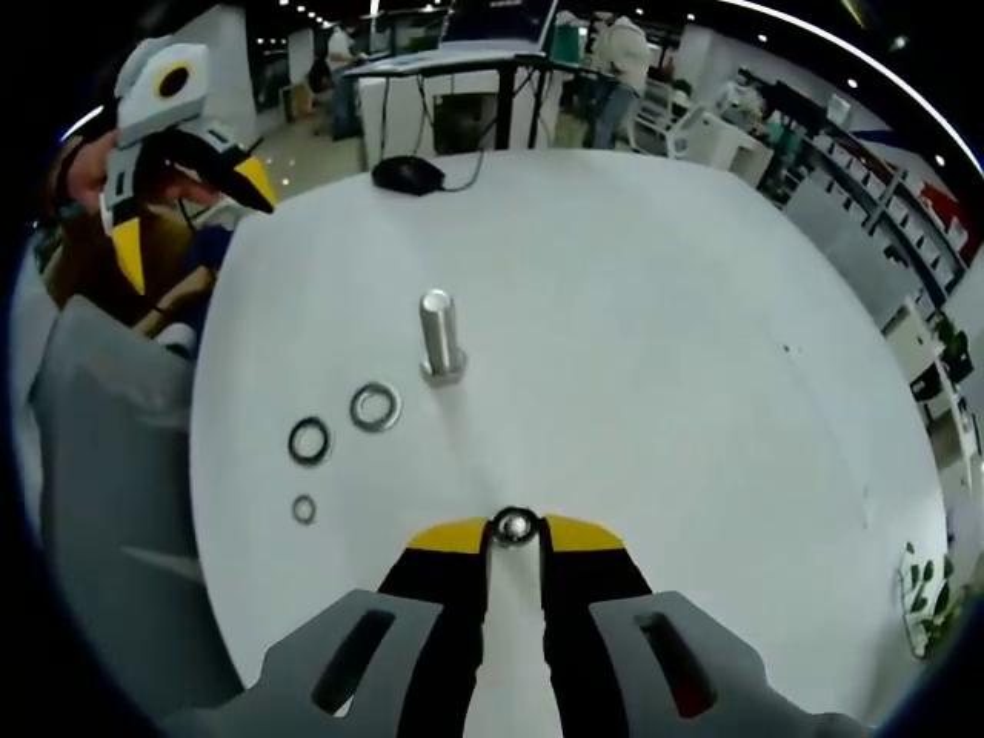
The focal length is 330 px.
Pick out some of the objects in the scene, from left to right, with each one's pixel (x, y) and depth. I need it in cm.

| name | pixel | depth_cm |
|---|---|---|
| metal washer | [303, 508] | 16.7 |
| metal washer | [386, 422] | 20.3 |
| black computer mouse | [414, 176] | 34.7 |
| silver metal bolt | [443, 365] | 20.9 |

